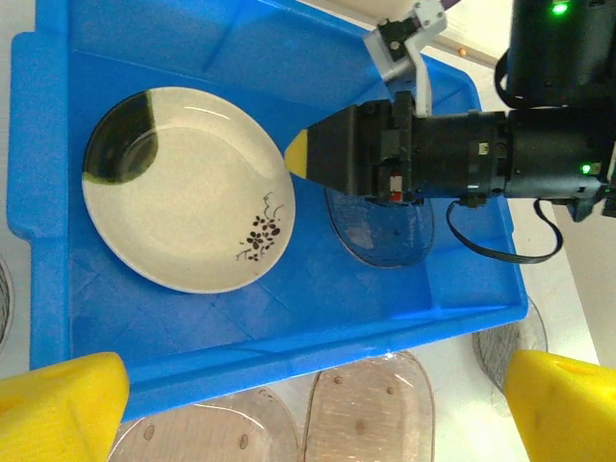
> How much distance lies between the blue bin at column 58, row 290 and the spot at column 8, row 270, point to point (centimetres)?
They're about 9.9 centimetres apart.
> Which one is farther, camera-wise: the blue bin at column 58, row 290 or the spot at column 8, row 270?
The more distant is the spot at column 8, row 270.
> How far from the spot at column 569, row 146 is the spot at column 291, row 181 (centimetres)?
My estimate is 19.1 centimetres.
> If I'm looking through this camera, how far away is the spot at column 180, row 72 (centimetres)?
Roughly 29.3 centimetres.
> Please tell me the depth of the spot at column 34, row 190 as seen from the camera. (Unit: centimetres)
Somewhere near 14.8 centimetres.
